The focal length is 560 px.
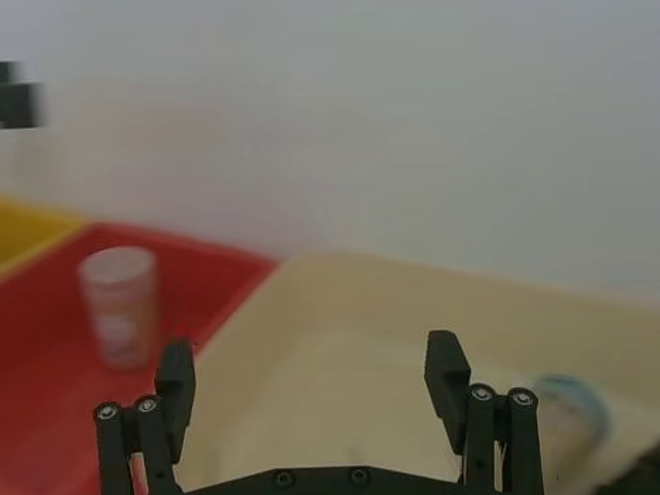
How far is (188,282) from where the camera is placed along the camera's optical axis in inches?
17.98

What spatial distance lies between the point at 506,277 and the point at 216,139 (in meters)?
0.241

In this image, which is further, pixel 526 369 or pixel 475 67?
pixel 526 369

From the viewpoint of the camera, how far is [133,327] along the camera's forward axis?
1.280 feet

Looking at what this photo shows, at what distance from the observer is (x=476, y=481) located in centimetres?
13.1

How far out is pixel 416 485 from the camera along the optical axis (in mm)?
112

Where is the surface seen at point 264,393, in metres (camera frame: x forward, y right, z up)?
(0.393, -0.046, -0.103)

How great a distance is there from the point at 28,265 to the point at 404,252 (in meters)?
0.284

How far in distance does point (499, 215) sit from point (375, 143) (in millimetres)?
97

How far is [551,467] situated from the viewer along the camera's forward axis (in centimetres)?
35.8

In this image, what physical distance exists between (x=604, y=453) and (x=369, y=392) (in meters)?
0.155

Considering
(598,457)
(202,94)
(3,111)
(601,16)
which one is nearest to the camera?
(3,111)

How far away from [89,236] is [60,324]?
0.076 meters

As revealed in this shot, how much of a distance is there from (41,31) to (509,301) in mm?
428

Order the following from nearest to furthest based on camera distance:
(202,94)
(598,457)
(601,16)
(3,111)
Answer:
1. (3,111)
2. (601,16)
3. (598,457)
4. (202,94)

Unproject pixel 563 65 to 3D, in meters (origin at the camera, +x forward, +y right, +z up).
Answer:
(0.323, 0.132, 0.104)

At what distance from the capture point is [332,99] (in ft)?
1.257

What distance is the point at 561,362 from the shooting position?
41.2 cm

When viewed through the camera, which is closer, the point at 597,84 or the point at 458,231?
the point at 597,84

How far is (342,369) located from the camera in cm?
42.8

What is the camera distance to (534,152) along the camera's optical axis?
0.354 m

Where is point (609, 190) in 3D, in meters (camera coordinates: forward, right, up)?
(0.350, 0.170, 0.035)

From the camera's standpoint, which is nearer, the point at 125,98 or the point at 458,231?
the point at 458,231
